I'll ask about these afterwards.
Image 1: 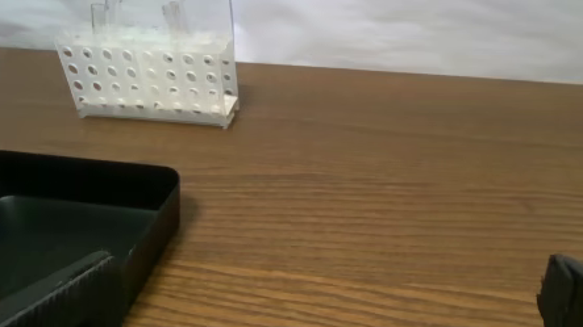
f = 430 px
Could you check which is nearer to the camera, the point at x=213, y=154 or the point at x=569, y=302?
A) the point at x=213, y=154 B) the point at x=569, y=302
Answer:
B) the point at x=569, y=302
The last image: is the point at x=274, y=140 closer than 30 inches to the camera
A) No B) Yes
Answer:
B) Yes
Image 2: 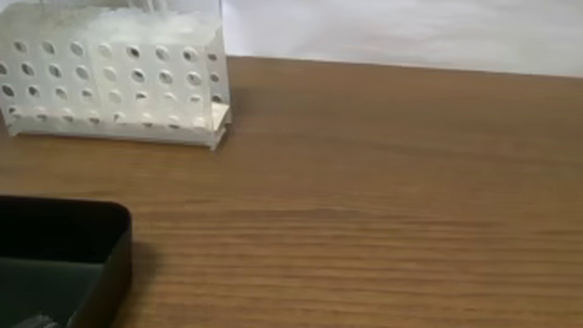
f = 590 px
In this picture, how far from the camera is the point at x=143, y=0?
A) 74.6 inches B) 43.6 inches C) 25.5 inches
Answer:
C) 25.5 inches
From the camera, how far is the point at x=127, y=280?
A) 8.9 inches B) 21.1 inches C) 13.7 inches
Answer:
C) 13.7 inches
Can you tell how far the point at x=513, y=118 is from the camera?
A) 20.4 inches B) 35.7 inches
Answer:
A) 20.4 inches
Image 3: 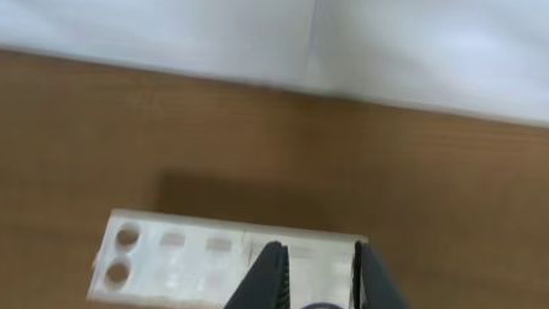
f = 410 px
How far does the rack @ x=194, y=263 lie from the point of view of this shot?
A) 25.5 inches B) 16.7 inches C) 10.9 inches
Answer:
C) 10.9 inches
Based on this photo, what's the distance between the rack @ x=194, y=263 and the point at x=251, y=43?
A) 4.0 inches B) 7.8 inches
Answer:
B) 7.8 inches
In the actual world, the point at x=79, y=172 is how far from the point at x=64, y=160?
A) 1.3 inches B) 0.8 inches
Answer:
B) 0.8 inches
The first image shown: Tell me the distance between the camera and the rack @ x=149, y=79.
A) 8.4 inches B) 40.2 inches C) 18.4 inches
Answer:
C) 18.4 inches
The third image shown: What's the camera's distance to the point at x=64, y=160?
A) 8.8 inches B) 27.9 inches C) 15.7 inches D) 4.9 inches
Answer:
C) 15.7 inches
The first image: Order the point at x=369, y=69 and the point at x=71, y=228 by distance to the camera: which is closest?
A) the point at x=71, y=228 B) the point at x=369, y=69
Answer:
A) the point at x=71, y=228
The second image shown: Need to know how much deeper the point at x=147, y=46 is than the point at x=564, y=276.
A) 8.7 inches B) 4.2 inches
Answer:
B) 4.2 inches
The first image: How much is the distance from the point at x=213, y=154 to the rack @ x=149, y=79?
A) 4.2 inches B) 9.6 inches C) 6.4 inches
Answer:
A) 4.2 inches
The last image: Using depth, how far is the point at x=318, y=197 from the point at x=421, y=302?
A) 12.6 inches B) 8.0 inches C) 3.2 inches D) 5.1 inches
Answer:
D) 5.1 inches
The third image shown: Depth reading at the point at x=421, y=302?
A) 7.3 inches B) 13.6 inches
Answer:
B) 13.6 inches
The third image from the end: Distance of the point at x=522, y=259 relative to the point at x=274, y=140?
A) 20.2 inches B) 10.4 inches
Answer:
B) 10.4 inches
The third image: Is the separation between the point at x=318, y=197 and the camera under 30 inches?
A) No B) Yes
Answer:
B) Yes
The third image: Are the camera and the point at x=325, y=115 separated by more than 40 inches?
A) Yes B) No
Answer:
B) No
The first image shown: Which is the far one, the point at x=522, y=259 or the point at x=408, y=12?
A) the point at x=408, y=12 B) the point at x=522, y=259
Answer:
A) the point at x=408, y=12
